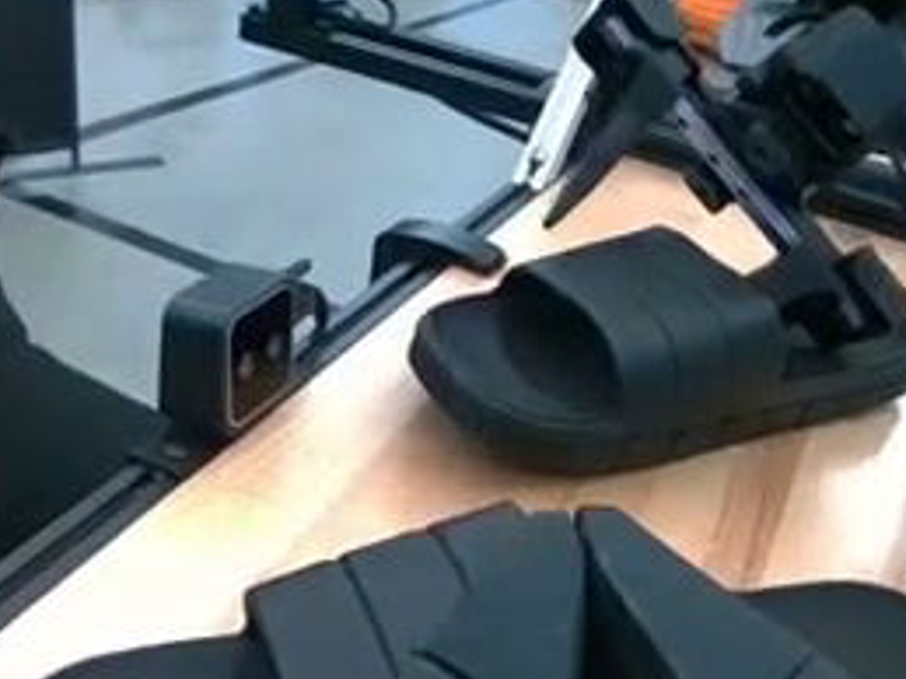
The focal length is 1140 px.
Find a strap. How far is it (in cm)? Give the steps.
Location: (683, 323)
Endpoints: (584, 249), (741, 398)
Apparent span = sqrt((741 - 584)^2 + (398 - 249)^2) = 216 px
Real span ≈ 8.1 cm
Distance = focal length * real span / apparent span = 1140 * 8.1 / 216 = 42.8 cm
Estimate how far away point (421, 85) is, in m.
0.76
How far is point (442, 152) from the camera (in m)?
2.64
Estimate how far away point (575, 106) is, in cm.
64.9
